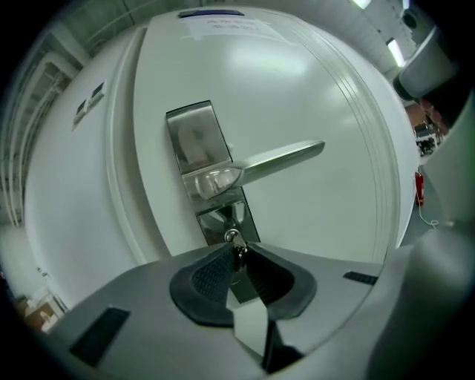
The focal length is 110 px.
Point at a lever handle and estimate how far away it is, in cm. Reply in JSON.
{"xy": [213, 182], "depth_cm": 8.6}
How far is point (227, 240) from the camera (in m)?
0.134
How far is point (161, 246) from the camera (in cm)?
15.7
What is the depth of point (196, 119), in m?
0.134
